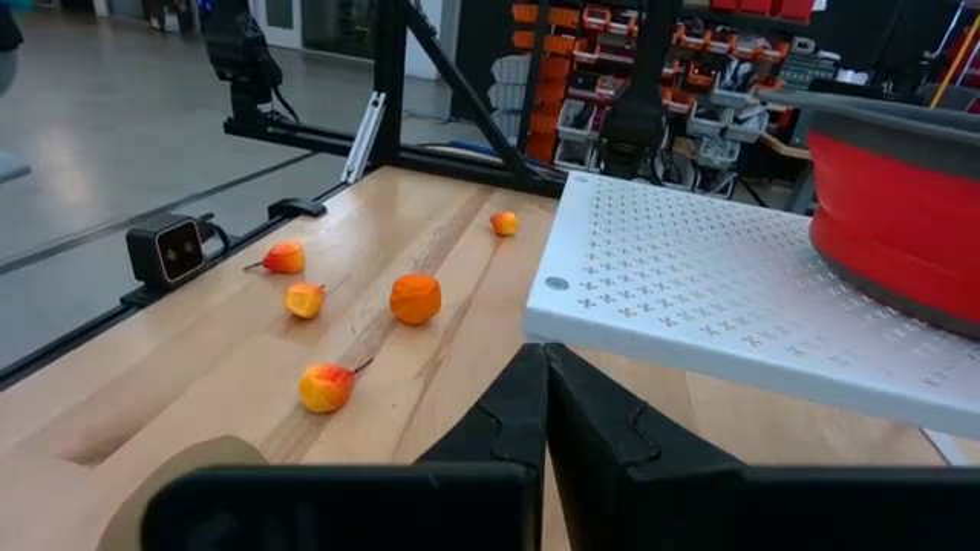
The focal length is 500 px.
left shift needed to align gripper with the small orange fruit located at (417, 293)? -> Yes
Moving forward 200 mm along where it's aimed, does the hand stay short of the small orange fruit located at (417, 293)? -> Yes
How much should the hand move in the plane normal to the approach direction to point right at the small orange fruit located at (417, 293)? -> Left 71 mm and down 94 mm
